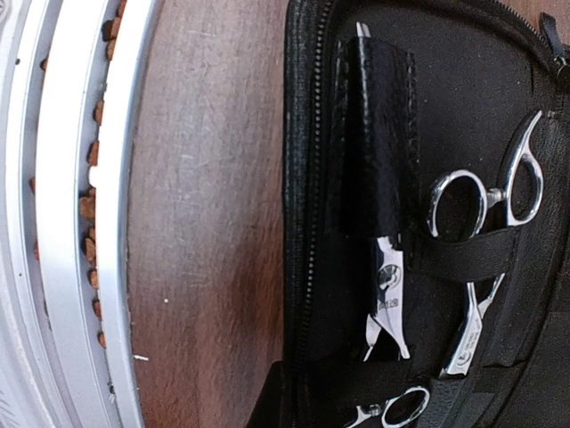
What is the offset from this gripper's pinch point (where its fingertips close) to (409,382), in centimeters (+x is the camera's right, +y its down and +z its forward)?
(4.6, 1.2, 0.8)

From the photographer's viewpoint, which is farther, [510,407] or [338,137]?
[510,407]

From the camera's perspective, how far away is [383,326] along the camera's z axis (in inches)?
3.54

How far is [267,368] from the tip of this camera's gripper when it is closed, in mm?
19

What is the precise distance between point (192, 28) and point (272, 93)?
0.034 metres

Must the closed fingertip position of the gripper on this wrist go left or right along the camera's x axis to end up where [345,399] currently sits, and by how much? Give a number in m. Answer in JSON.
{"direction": "right", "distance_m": 0.018}

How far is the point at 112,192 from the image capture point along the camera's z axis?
89 millimetres

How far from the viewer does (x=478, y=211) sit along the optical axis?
0.271 feet

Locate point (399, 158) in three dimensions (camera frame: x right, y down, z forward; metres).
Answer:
(0.030, -0.015, 0.079)

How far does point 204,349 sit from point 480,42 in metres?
0.149

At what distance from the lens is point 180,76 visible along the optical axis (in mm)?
82

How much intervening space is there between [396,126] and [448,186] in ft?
0.086

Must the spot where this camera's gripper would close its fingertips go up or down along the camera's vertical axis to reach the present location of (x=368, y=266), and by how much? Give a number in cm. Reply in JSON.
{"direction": "up", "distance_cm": 3.8}

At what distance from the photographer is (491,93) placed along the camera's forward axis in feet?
0.266

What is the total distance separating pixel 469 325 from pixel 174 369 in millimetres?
117

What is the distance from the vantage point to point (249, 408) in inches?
4.40

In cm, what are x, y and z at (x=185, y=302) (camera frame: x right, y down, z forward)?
(-3.6, 3.2, 9.8)

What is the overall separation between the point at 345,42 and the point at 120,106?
7.2 cm

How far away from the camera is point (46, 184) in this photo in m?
0.086

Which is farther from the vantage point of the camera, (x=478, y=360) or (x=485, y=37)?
(x=478, y=360)

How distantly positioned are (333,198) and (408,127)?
0.099 ft

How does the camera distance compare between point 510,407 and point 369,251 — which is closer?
point 369,251

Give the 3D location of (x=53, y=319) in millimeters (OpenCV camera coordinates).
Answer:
(-102, 47, 98)

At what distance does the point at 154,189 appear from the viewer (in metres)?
0.089

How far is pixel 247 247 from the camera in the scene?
0.095 metres
